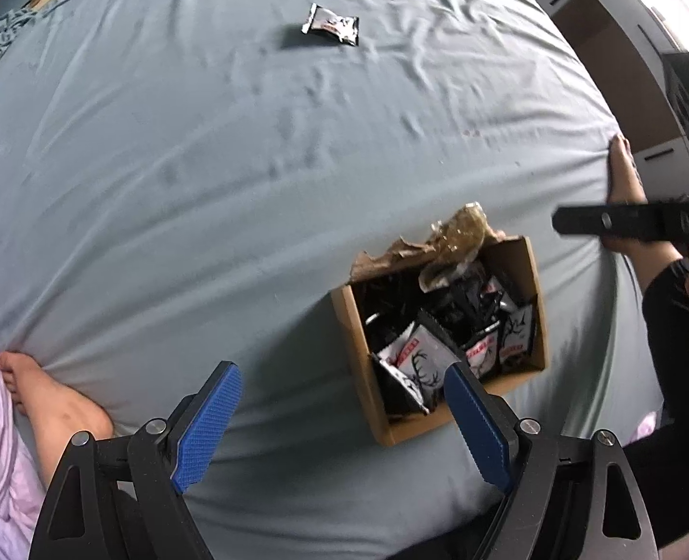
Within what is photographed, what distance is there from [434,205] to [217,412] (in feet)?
0.89

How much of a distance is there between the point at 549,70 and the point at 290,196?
1.672 feet

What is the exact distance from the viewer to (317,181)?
0.887 ft

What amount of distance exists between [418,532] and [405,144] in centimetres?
48.3

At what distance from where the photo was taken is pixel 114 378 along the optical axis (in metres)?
0.23

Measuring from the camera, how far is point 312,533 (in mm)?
257

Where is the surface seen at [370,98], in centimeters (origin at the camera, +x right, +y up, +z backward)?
(2.9, 19.8, -28.1)

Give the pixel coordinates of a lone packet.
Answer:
(331, 25)

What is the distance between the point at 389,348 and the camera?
22.1cm

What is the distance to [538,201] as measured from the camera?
1.028ft

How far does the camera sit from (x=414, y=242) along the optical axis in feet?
0.93

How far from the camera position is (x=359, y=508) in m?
0.27

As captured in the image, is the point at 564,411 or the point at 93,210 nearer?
the point at 93,210

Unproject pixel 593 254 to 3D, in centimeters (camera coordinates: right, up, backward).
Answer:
(38.0, 4.0, -33.4)

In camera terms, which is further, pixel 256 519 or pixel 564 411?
pixel 564 411

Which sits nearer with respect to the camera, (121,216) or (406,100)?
(121,216)

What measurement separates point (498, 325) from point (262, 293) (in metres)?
0.22

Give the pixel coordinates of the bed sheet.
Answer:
[203, 172]

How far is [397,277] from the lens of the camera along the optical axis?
240 mm
